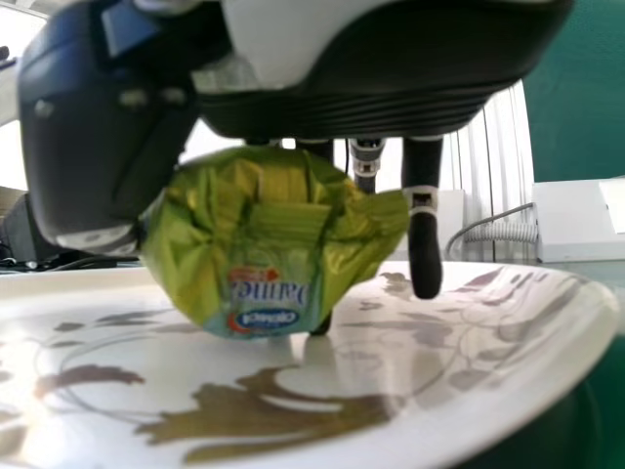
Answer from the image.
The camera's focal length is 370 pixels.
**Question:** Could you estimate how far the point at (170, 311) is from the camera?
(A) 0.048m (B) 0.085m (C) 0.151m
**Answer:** C

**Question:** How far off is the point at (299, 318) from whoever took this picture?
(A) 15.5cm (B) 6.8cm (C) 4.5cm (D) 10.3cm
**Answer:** D

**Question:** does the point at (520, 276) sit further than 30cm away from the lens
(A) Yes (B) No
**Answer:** B

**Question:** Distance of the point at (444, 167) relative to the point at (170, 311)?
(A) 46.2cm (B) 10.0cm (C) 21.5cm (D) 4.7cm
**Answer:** A

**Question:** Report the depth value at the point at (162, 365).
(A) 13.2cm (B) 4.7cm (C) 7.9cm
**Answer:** C

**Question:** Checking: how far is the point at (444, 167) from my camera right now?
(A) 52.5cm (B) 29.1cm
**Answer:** A

